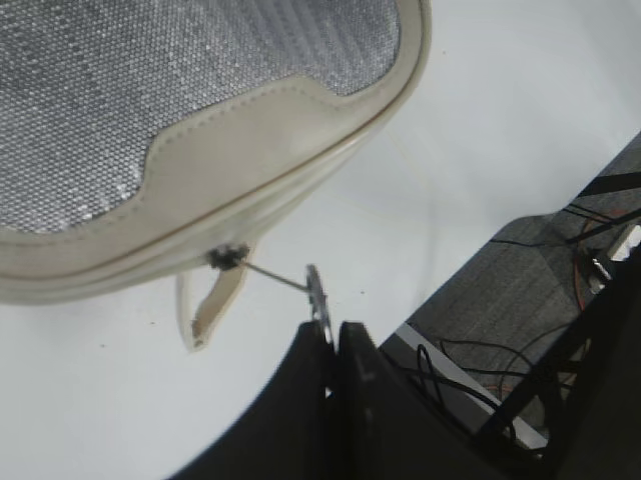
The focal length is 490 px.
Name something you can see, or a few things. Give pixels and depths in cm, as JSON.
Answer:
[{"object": "zipper", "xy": [228, 257], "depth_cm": 28.9}]

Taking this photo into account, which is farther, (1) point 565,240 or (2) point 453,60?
(1) point 565,240

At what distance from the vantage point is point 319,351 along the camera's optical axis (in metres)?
0.101

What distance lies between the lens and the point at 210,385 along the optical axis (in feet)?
0.962

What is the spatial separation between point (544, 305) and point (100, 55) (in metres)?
1.317

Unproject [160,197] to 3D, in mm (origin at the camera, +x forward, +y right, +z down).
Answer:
(261, -85, -14)

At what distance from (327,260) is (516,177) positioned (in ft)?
0.546

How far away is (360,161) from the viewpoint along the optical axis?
0.329 metres

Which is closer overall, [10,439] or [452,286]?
[10,439]

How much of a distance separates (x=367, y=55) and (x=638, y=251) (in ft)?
0.887

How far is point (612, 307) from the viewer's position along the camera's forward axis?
0.406 meters

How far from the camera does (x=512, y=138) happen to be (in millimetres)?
377

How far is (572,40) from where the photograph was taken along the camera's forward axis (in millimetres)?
403

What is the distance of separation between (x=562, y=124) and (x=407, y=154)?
0.477ft

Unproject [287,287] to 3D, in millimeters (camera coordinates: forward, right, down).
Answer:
(311, -21, 41)

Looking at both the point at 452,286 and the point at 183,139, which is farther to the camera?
the point at 452,286

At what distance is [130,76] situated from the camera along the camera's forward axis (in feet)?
0.851

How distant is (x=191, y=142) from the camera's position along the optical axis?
0.269 metres
